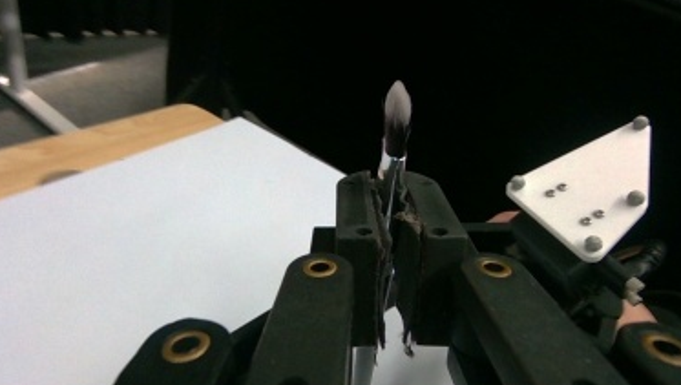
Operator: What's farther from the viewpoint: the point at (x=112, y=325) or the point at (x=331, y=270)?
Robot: point at (x=112, y=325)
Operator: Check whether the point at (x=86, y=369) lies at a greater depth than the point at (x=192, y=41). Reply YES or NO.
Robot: NO.
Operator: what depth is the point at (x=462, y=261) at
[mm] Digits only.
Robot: 75
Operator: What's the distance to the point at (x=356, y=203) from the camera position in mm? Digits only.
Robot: 94
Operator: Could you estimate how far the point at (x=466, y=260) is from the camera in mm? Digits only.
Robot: 76
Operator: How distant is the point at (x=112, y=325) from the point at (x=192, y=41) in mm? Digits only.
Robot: 1314
